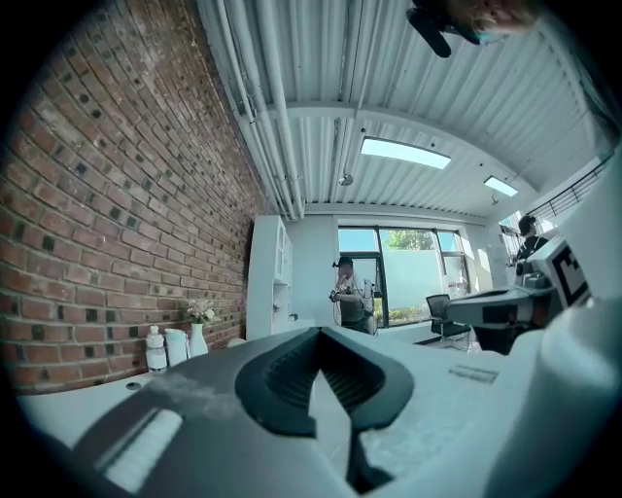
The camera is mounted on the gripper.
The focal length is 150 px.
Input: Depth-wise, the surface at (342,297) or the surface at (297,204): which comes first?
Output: The surface at (342,297).
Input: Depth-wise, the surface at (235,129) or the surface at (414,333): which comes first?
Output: The surface at (235,129).
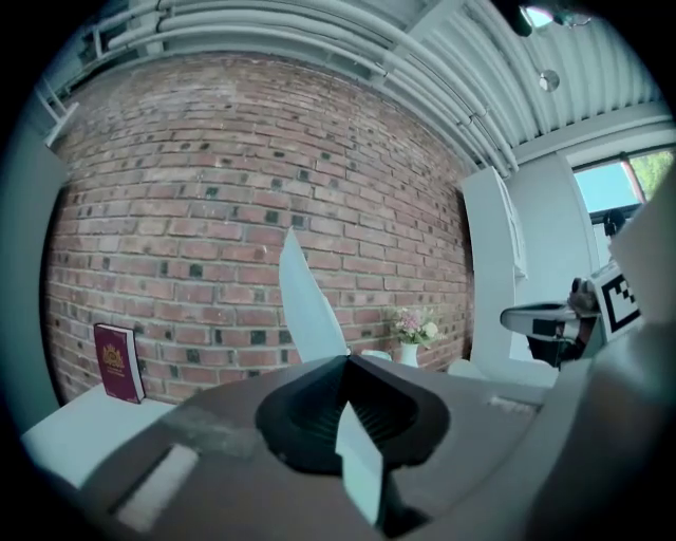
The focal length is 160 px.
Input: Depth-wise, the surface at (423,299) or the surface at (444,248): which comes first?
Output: The surface at (423,299).
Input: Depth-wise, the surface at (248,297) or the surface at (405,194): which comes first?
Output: The surface at (248,297).
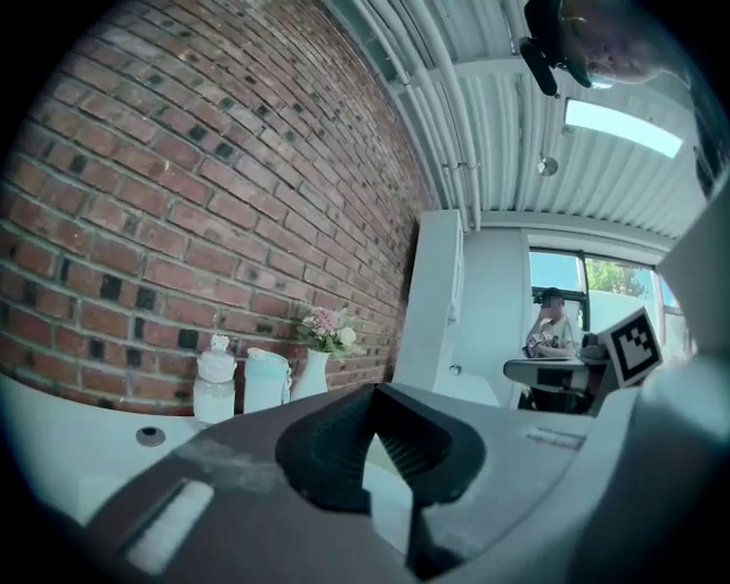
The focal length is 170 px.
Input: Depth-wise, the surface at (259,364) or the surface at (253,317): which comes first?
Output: The surface at (259,364).
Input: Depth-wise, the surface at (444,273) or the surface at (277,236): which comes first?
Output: The surface at (277,236).
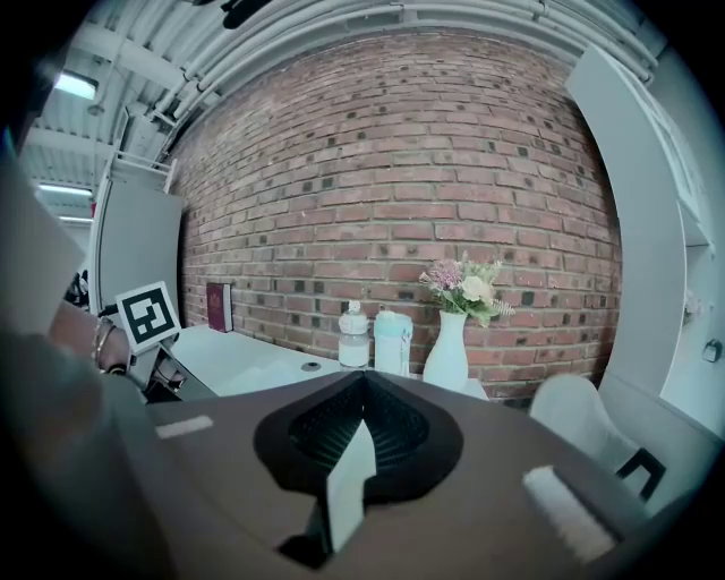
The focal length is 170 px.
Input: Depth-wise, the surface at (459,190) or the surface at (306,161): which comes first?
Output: The surface at (459,190).
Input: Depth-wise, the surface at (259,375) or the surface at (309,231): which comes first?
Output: The surface at (259,375).
